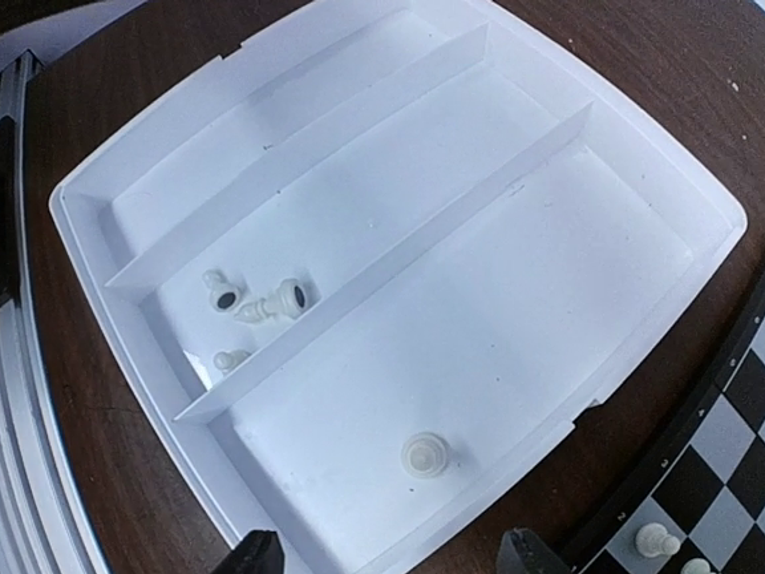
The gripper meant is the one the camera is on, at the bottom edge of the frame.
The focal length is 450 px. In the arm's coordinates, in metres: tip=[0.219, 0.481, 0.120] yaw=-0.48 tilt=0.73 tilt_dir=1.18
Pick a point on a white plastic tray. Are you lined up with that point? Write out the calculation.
White plastic tray: pixel (498, 233)
Where the gripper would land, going straight down: (407, 508)
Offset right in the picture ~ 0.051 m
Offset up in the picture ~ 0.130 m
Picture right, in the arm's axes = (cos(yaw), sin(yaw)) = (cos(-0.48), sin(-0.48)) = (0.887, -0.462)
Picture up, in the arm's axes = (-sin(yaw), cos(yaw)) = (0.462, 0.887)
Move = offset right * picture right + offset up * picture up = 0.051 * (0.887, -0.462) + 0.130 * (0.462, 0.887) = (0.105, 0.092) m
Target = tip + move = (0.219, 0.481) + (0.105, 0.092) = (0.324, 0.573) m
Distance to move = sqrt(0.105**2 + 0.092**2) = 0.140 m
Lined up (within 0.02 m)? 0.140 >= 0.02, so no
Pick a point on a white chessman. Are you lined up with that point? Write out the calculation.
White chessman: pixel (655, 544)
Where the gripper would land, going straight down: (407, 508)
Offset right in the picture ~ 0.111 m
Offset up in the picture ~ -0.025 m
Picture right, in the arm's axes = (cos(yaw), sin(yaw)) = (cos(-0.48), sin(-0.48)) = (0.887, -0.462)
Picture up, in the arm's axes = (-sin(yaw), cos(yaw)) = (0.462, 0.887)
Move = offset right * picture right + offset up * picture up = 0.111 * (0.887, -0.462) + (-0.025) * (0.462, 0.887) = (0.087, -0.073) m
Target = tip + move = (0.219, 0.481) + (0.087, -0.073) = (0.306, 0.408) m
Distance to move = sqrt(0.087**2 + (-0.073)**2) = 0.114 m
Lined up (within 0.02 m)? 0.114 >= 0.02, so no
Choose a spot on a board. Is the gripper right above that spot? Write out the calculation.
Board: pixel (716, 477)
Where the gripper would land, going straight down: (407, 508)
Offset right in the picture ~ 0.150 m
Offset up in the picture ~ -0.001 m
Picture right, in the arm's axes = (cos(yaw), sin(yaw)) = (cos(-0.48), sin(-0.48)) = (0.887, -0.462)
Picture up, in the arm's axes = (-sin(yaw), cos(yaw)) = (0.462, 0.887)
Move = offset right * picture right + offset up * picture up = 0.150 * (0.887, -0.462) + (-0.001) * (0.462, 0.887) = (0.133, -0.070) m
Target = tip + move = (0.219, 0.481) + (0.133, -0.070) = (0.352, 0.411) m
Distance to move = sqrt(0.133**2 + (-0.070)**2) = 0.150 m
Lined up (within 0.02 m)? 0.150 >= 0.02, so no
